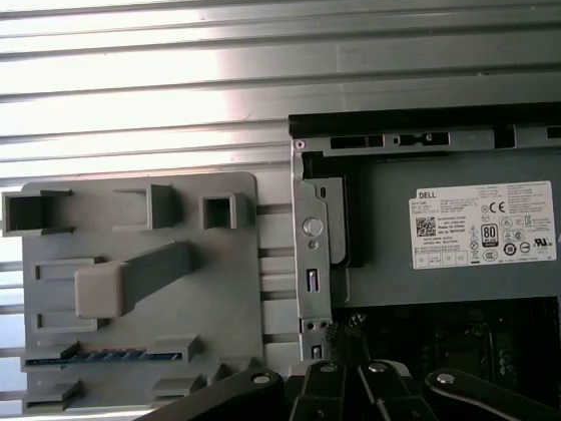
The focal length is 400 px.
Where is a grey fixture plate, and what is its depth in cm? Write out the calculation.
Position in the image: (241, 291)
Edge pixels: (24, 298), (260, 283)
Size in the image = √((260 - 24)² + (298 - 283)²) = 236 px
Physical size ≈ 21.9 cm
Depth = focal length · physical size / size in the image = 400 · 21.9 / 236 = 37.1 cm
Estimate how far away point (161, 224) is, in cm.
34.3
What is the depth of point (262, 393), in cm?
9.6
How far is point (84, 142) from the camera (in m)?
0.373
